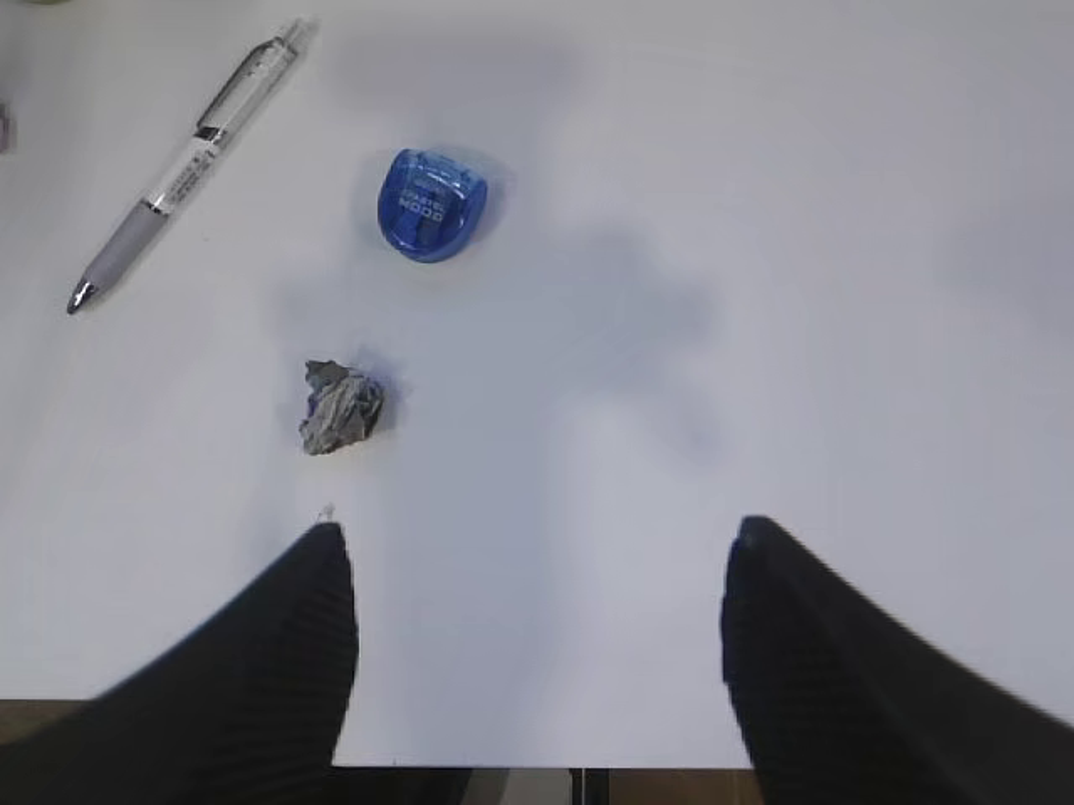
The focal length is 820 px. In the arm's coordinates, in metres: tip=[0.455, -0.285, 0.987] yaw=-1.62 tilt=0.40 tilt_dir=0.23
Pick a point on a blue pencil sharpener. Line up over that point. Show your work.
Blue pencil sharpener: pixel (430, 205)
Going straight down, the gripper lands at: (581, 417)
Gap right in the picture ≈ -0.055 m
Gap up in the picture ≈ 0.080 m
Picture right, in the arm's axes = (cos(yaw), sin(yaw)) = (cos(-1.62), sin(-1.62)) = (-0.049, -0.999)
Picture up, in the arm's axes = (-sin(yaw), cos(yaw)) = (0.999, -0.049)
Move = gap right × picture right + gap up × picture up = -0.055 × (-0.049, -0.999) + 0.080 × (0.999, -0.049) = (0.083, 0.051) m
New position = tip + move = (0.455, -0.285) + (0.083, 0.051) = (0.538, -0.234) m
Distance to move = √(0.083² + 0.051²) = 0.097 m
Lined up already (within 0.02 m)? 0.097 ≥ 0.02, so no
